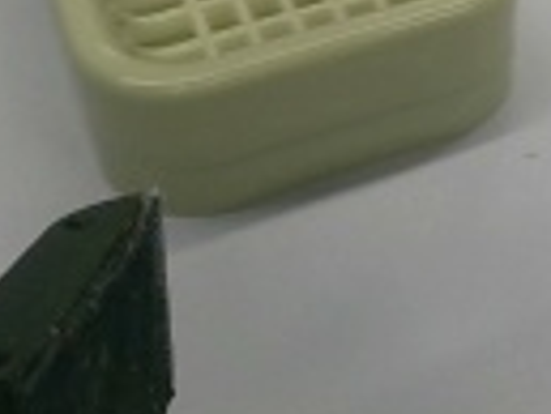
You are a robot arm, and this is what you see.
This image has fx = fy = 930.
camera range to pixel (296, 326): 6.3 in
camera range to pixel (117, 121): 6.4 in
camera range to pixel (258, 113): 6.3 in
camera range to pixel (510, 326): 6.2 in
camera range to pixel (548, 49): 7.6 in
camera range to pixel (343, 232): 6.7 in
